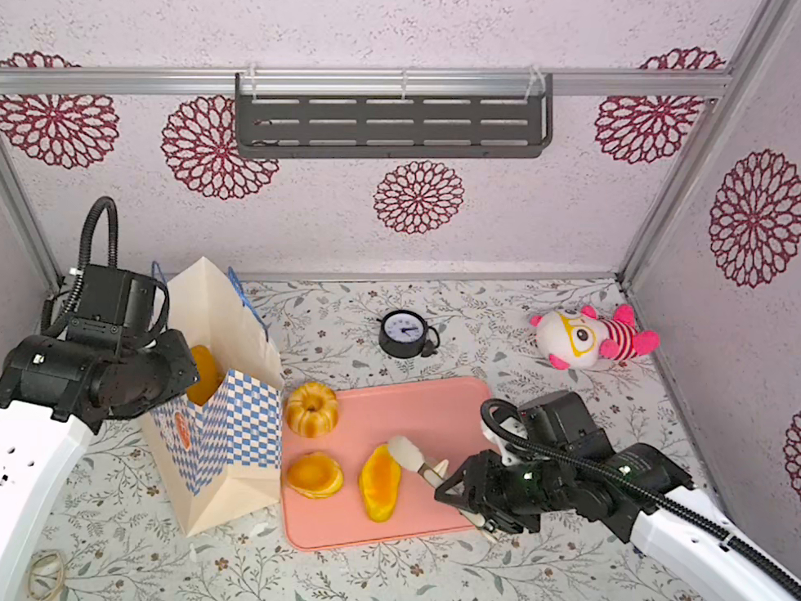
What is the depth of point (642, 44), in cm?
92.3
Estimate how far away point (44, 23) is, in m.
0.90
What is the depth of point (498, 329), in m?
1.16
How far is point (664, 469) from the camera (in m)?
0.55
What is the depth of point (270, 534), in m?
0.90
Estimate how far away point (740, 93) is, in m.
0.95
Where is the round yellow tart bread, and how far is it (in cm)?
(315, 475), 90.7 cm
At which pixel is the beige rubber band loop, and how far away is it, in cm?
(42, 553), 85.6 cm
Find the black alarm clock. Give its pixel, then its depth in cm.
(404, 334), 111.5 cm
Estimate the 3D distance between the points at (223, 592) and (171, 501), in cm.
15.6
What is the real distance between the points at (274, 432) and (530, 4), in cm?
71.2
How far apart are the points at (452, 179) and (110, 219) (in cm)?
69.3
